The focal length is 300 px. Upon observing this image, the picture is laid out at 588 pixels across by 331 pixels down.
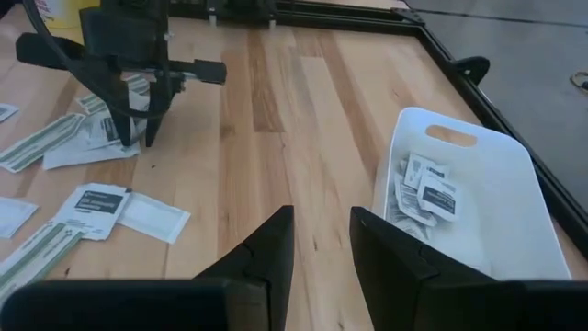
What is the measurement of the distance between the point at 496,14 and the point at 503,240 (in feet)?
12.67

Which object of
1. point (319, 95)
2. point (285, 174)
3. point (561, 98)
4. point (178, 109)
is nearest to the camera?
point (285, 174)

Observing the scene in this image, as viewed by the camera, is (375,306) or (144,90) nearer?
(375,306)

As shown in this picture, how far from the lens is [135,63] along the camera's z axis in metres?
0.27

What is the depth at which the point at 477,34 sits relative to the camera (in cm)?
287.5

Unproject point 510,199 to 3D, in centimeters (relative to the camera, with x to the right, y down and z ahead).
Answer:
(22.2, 3.6, 30.8)

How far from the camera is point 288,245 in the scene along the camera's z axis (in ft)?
0.27

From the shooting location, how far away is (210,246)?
274mm

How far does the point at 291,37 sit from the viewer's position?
538mm

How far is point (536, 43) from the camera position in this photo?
299.9 cm

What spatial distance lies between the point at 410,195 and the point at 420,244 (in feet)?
0.90

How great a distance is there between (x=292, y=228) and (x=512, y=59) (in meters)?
3.43

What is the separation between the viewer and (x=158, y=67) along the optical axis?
0.28 meters

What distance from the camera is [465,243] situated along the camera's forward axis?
31.7cm

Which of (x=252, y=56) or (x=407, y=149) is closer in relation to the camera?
(x=407, y=149)

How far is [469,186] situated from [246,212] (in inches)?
10.57

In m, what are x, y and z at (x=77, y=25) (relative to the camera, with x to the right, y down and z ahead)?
(-0.267, -0.169, 0.357)
